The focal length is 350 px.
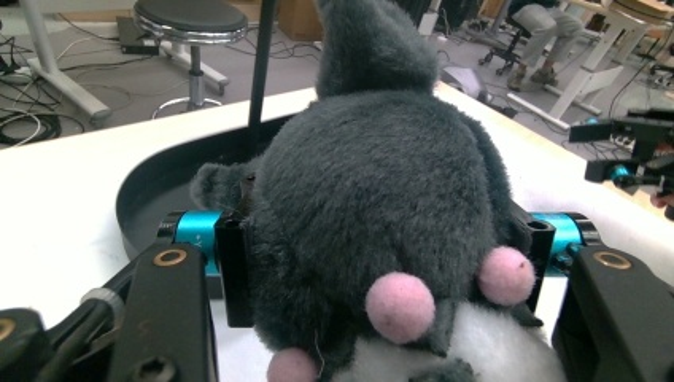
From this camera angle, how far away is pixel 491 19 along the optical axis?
138.08 inches

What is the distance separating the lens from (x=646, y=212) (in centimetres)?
48.1

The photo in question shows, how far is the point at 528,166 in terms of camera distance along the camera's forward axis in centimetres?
50.3

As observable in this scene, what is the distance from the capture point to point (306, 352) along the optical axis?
7.6cm

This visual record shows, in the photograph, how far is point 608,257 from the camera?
0.071 meters

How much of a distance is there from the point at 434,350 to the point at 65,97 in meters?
1.761

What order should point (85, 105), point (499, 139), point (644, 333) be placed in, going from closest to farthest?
point (644, 333) < point (499, 139) < point (85, 105)

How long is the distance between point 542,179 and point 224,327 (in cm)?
45.9

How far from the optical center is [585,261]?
0.226ft

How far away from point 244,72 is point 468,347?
203.1 cm

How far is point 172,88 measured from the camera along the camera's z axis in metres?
1.618

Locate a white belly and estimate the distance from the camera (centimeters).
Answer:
(493, 347), 6.8 centimeters

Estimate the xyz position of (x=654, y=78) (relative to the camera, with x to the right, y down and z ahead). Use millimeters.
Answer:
(2911, -1032, 3151)

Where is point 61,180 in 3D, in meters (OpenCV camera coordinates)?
(-0.234, -0.009, 0.289)

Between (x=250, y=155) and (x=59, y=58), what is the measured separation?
5.896 feet

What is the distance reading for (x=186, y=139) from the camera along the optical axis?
1.245ft

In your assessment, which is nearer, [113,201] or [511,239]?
[511,239]
